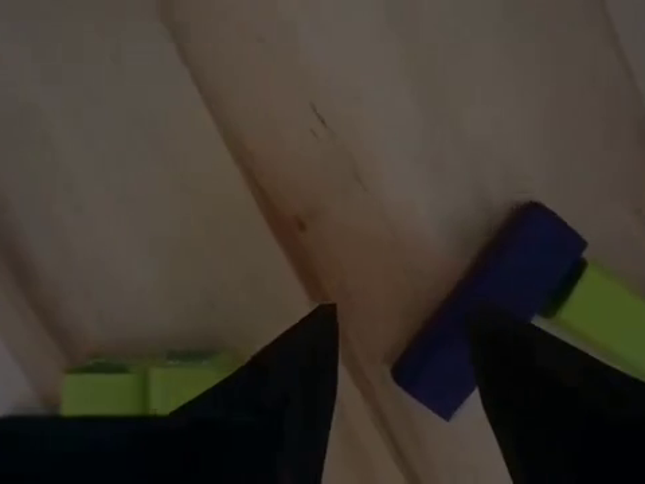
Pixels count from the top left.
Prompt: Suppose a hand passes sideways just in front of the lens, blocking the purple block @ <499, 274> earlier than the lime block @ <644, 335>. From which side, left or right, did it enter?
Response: left

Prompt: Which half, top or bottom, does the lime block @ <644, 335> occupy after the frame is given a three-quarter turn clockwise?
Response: top

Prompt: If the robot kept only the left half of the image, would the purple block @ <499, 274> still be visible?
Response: no

